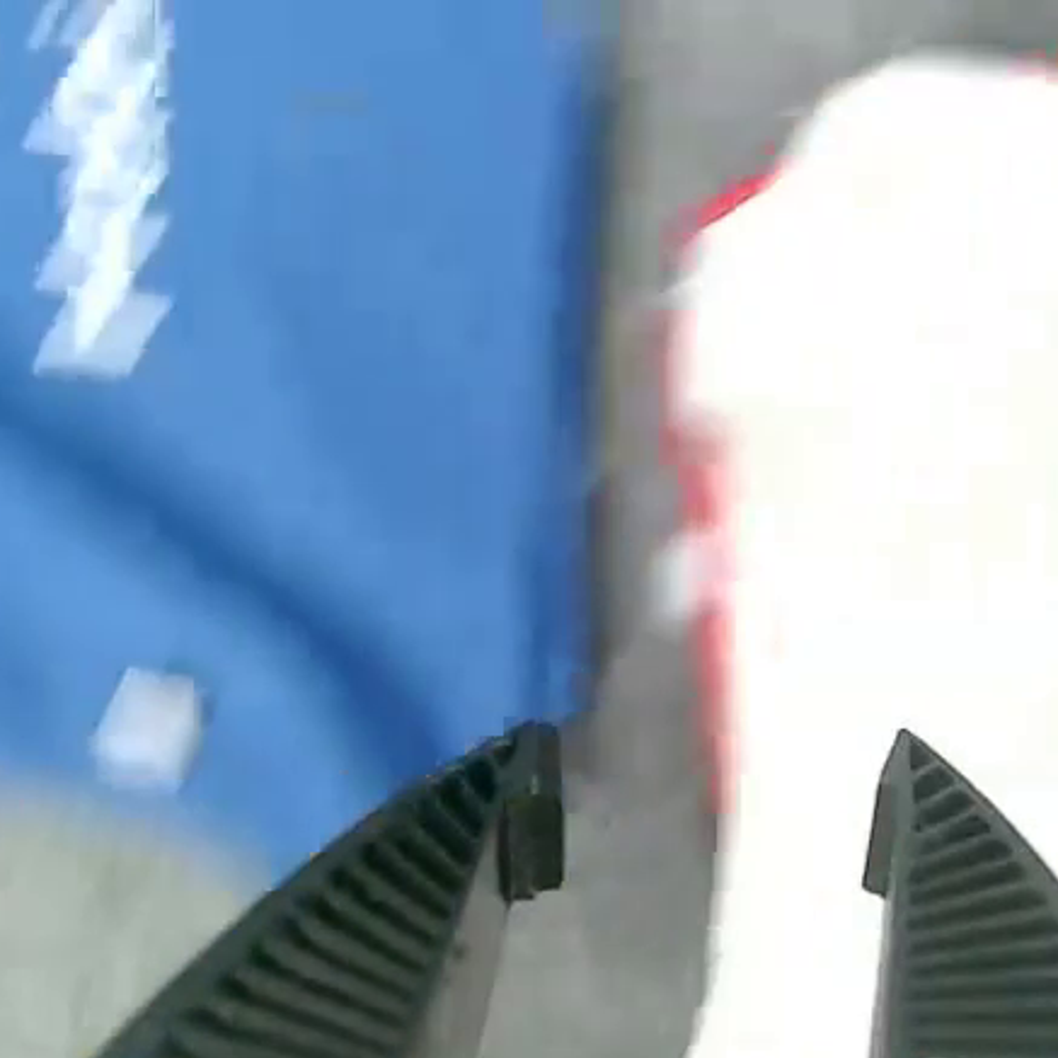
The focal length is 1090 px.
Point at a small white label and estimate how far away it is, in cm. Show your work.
Pixel: (148, 727)
Endpoints: (139, 789), (155, 671)
Size in the image = √((155 - 139)² + (789 - 671)²) = 119 px
Physical size ≈ 2.6 cm
Distance = focal length × physical size / size in the image = 1090 × 2.6 / 119 = 23.8 cm
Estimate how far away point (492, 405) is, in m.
0.220
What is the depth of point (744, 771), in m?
0.192
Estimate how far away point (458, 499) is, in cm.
22.4
